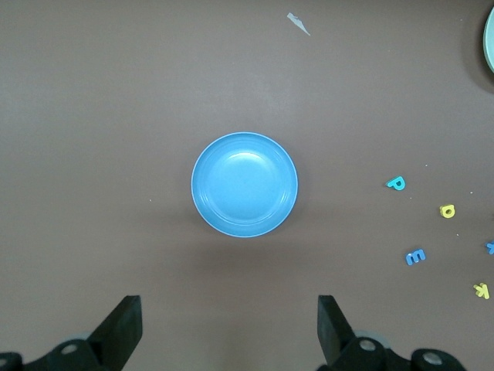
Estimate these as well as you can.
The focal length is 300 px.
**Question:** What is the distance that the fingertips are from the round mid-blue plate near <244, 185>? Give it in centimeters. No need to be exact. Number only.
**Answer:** 42

